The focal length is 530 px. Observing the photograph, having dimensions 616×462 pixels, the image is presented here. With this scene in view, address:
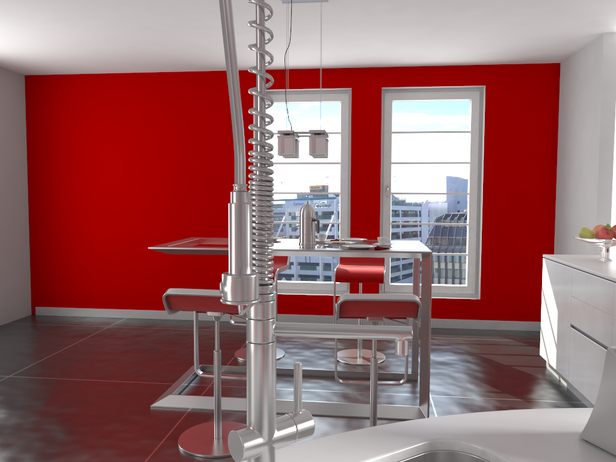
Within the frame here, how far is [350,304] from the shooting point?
2.54 metres

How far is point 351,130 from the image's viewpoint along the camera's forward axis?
18.0 ft

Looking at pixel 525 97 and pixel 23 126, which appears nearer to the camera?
pixel 525 97

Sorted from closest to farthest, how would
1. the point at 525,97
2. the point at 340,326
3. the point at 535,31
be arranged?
the point at 340,326
the point at 535,31
the point at 525,97

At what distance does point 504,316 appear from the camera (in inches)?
209

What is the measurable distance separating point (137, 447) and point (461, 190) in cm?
389

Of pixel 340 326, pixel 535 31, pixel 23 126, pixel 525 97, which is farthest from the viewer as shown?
pixel 23 126

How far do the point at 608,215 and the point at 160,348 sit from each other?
3.85 metres

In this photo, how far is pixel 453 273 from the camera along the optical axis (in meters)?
5.46

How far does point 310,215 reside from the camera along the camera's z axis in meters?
3.46

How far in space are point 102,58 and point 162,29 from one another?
3.90ft

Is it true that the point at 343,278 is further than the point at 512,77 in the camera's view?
No

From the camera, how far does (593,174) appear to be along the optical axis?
4321 millimetres

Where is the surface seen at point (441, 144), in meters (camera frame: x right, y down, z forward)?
(1.35, -0.88, 5.39)

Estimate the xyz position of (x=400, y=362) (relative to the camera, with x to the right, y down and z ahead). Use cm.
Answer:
(73, 105, 425)

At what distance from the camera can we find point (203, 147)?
18.2ft

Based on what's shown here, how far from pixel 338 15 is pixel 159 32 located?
144cm

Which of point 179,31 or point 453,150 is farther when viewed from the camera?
point 453,150

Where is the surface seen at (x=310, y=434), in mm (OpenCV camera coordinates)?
(4, 293, 770)

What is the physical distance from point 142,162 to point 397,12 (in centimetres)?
314

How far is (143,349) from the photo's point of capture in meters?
4.56

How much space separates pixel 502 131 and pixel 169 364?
3.74 m

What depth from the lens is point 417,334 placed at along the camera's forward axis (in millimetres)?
3800
